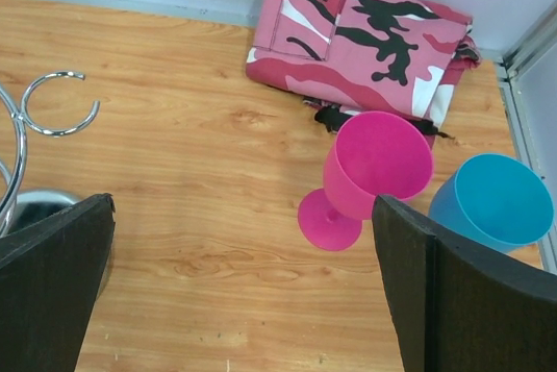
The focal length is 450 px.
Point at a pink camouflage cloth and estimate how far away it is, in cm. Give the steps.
Pixel: (362, 47)
Endpoints: (259, 19), (460, 74)
Apparent size = √((460 − 259)² + (74 − 19)²) = 208 px
Actual size ≈ 26.0 cm
Distance from the camera = focal length × actual size / apparent size = 450 × 26.0 / 208 = 56.2 cm
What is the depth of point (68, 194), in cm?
47.1
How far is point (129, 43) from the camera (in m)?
0.591
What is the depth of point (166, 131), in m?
0.537
